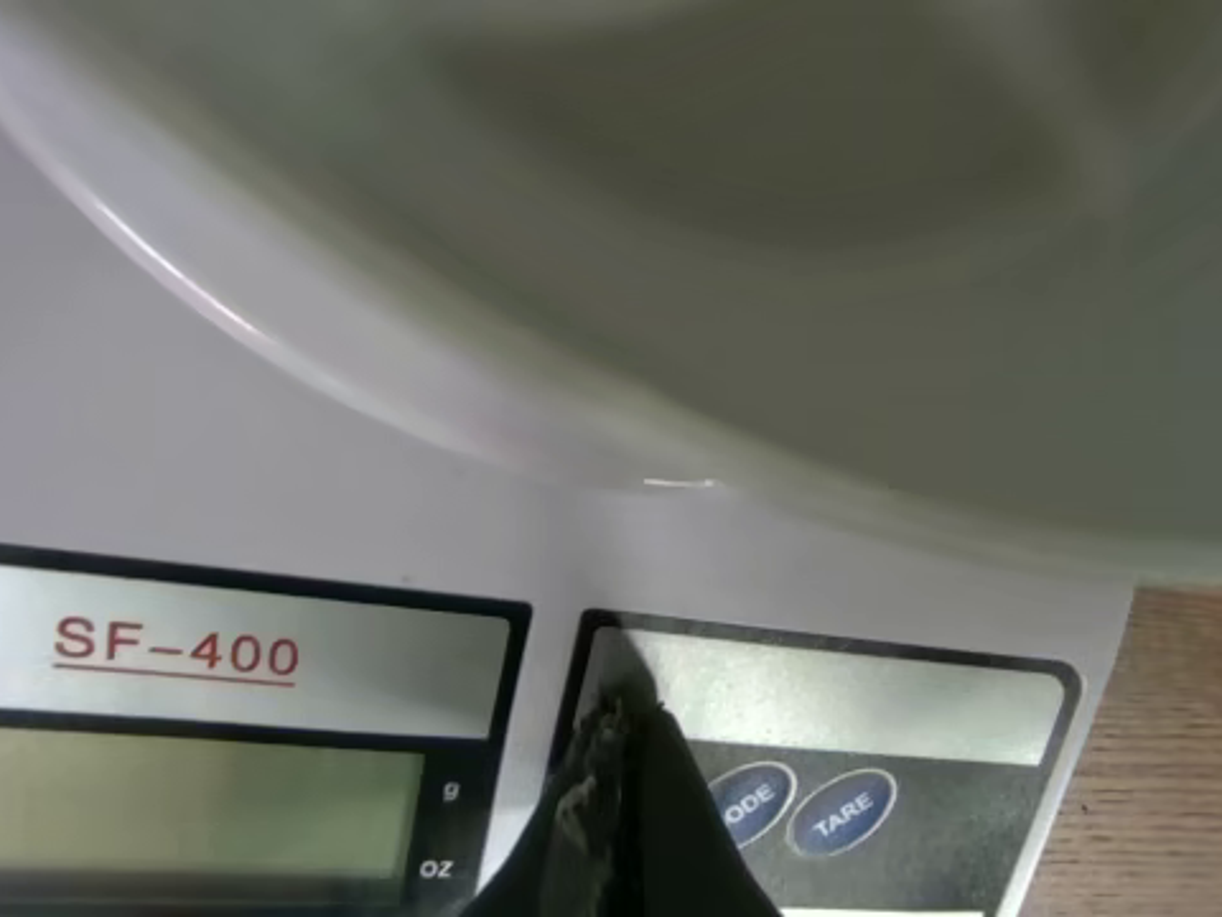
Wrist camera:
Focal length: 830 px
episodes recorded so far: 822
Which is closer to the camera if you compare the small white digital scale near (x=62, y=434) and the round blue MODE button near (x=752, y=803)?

The small white digital scale.

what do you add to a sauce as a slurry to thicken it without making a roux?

cornstarch mixed with cold water

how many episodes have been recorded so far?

822 episodes

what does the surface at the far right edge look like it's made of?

wood, or wood-look laminate

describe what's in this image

A close-up of a white SF-400 digital scale with a display and blue oval buttons, a large blurry pale rounded object above it, and a dark gripper tip at the bottom.

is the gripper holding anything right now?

nothing visible in its grip

